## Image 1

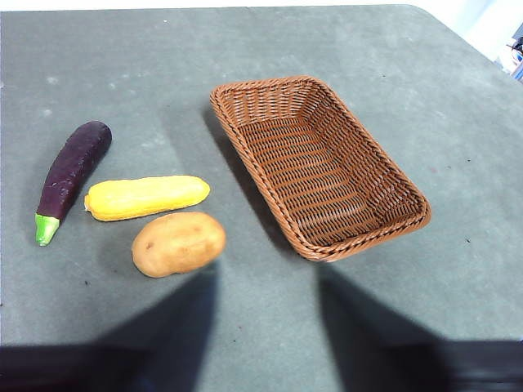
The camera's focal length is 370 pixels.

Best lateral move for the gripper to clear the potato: right.
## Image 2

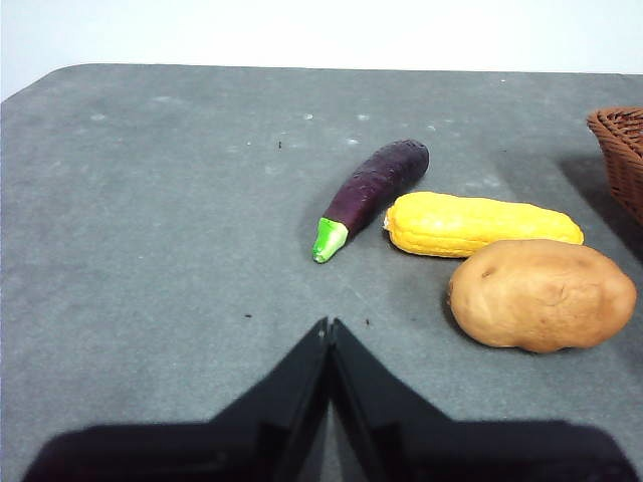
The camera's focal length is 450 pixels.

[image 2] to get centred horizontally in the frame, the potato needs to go left.
